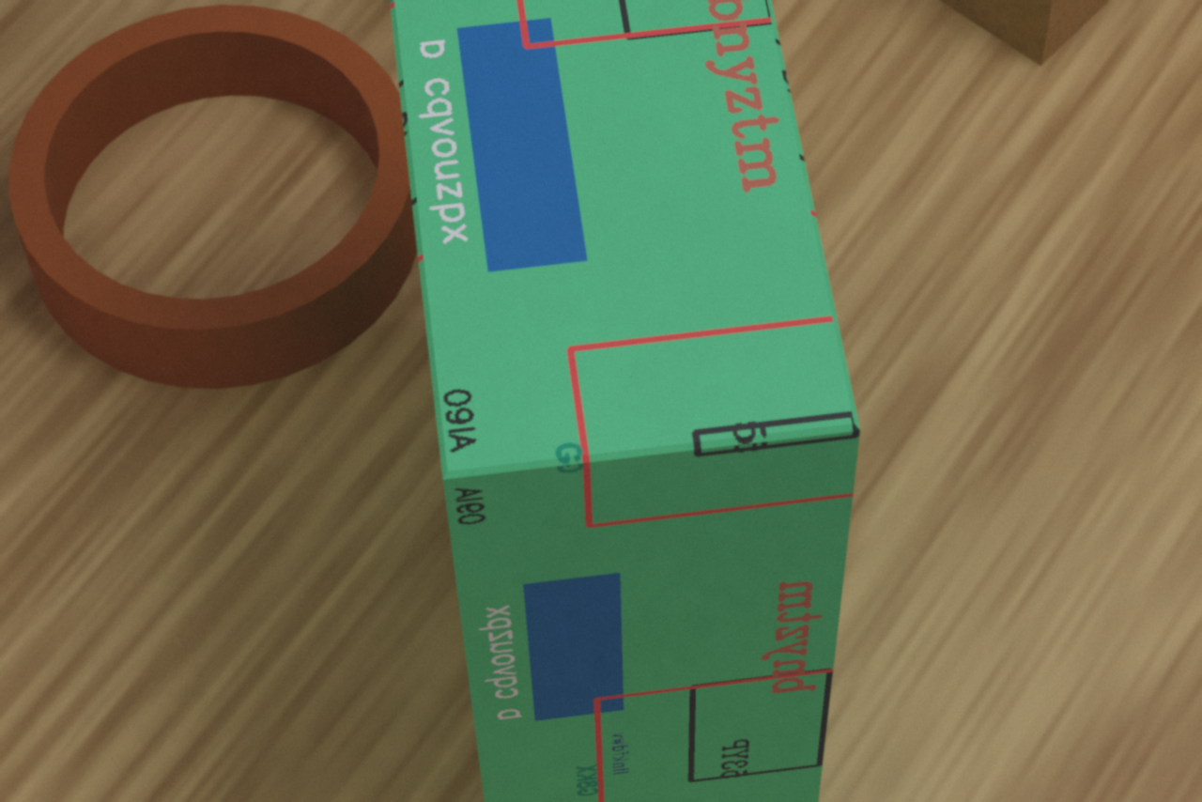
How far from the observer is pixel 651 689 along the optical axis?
464mm

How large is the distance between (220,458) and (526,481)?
23.2cm

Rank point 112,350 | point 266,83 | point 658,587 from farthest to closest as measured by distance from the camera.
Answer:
point 266,83
point 112,350
point 658,587

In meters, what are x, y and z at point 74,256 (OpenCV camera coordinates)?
(-0.117, -0.032, 0.624)

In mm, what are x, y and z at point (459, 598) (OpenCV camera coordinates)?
(-22, 30, 429)

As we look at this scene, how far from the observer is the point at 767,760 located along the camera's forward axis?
49.3cm

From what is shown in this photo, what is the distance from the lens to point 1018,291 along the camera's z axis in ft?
2.11

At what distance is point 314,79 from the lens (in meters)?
0.66

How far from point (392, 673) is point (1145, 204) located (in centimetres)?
20.9

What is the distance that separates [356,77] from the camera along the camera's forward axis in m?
0.65

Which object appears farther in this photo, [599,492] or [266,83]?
[266,83]

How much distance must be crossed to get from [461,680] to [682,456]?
0.20 m

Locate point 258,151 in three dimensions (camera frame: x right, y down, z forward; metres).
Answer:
(-0.081, -0.059, 0.669)

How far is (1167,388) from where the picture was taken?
628 millimetres

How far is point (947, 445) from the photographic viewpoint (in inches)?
24.46

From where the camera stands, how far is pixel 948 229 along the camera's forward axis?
0.65 meters

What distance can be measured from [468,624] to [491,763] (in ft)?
0.17

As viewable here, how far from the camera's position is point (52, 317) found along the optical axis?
25.36 inches

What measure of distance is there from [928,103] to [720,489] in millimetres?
281

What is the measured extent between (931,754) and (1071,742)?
29 mm

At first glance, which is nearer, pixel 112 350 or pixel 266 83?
pixel 112 350

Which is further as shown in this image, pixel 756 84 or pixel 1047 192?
pixel 1047 192

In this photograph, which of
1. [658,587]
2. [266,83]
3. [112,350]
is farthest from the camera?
[266,83]
